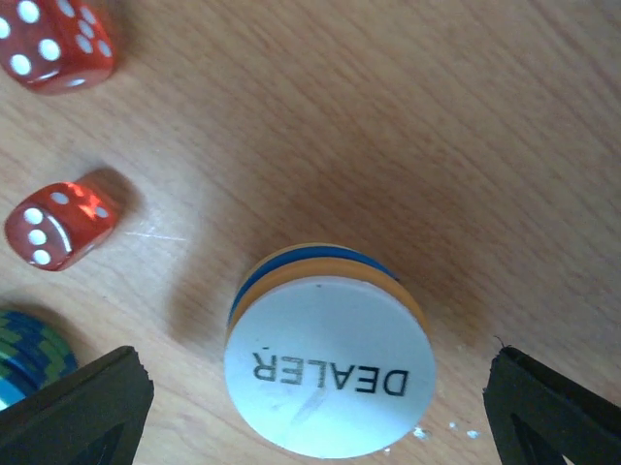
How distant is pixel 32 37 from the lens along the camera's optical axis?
70 millimetres

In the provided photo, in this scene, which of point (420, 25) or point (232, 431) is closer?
point (420, 25)

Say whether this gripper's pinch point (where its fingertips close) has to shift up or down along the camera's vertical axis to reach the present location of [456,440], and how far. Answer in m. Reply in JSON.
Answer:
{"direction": "down", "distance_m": 0.028}

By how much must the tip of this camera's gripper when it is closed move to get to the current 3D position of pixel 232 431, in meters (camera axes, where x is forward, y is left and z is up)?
(0.022, 0.025, -0.028)

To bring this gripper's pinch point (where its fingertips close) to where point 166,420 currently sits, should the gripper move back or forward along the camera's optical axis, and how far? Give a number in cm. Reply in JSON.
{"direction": "forward", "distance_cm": 2.2}

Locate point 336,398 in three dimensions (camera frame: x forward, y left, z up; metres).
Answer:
(0.085, -0.006, -0.037)

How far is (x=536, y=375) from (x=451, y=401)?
0.04 meters

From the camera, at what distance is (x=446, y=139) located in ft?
0.28

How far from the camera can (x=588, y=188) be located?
87 millimetres

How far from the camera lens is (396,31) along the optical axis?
0.08m

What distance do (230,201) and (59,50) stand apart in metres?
0.04

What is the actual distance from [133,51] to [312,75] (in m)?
0.04

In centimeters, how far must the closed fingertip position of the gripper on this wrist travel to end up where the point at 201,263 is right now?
4.0

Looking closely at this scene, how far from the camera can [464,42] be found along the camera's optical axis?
79mm

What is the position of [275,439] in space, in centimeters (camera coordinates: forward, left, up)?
(9.0, 0.9, -5.0)

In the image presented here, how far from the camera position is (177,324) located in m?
0.11

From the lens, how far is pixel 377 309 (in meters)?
0.08

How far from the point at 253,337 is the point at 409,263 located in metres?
0.04

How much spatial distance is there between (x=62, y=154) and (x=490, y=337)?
119mm

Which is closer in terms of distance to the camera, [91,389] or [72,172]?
[91,389]

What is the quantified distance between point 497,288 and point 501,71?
0.169 feet

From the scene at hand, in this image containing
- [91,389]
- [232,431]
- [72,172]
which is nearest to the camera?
[91,389]

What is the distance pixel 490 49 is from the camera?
79 mm

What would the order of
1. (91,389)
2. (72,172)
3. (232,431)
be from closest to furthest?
(91,389) → (72,172) → (232,431)

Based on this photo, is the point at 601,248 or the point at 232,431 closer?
the point at 601,248

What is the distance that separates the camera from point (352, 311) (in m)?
0.08

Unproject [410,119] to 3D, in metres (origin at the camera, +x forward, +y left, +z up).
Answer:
(0.085, -0.022, 0.025)
